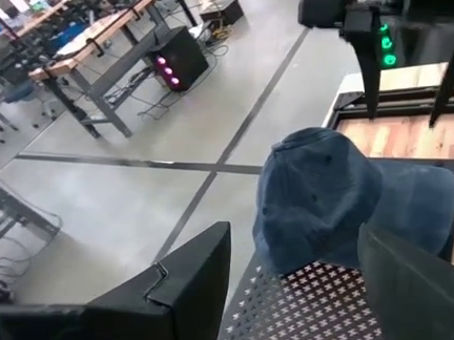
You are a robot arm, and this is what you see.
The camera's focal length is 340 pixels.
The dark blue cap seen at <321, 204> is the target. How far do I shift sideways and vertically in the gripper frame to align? 2.0in to the right, then 3.9in down
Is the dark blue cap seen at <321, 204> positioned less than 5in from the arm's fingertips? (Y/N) N
